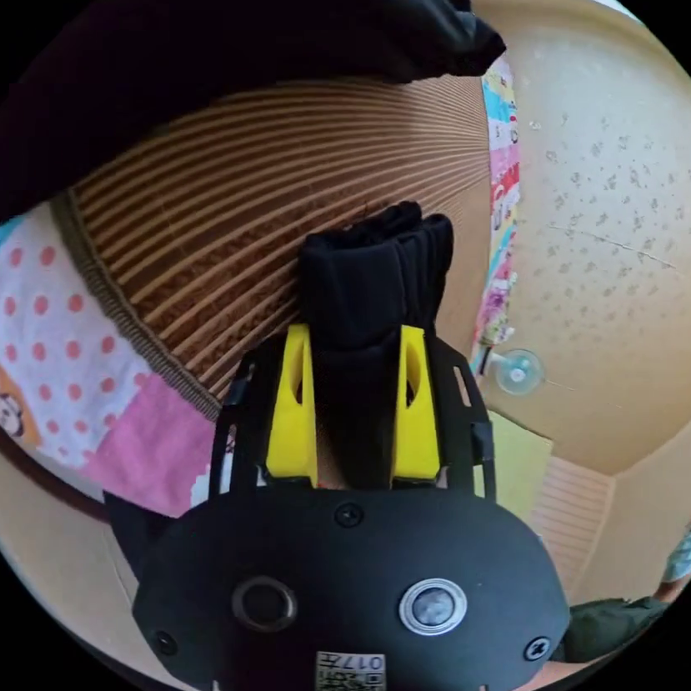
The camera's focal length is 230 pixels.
The camera is separated from the point at (x=460, y=266) by 49.9 cm.
The estimated distance from the point at (x=546, y=198) to the point at (x=460, y=266) is 111.7 cm.
The distance between the lens and the point at (x=534, y=371) is 140.9 cm.
From the viewpoint of this photo, the point at (x=458, y=317) is 63.6 cm away.
Relative to the camera, the point at (x=546, y=198) sits at a depth of 85.6 cm.
A straight line from the point at (x=458, y=317) to the point at (x=534, y=371) would be 135.5 cm long.
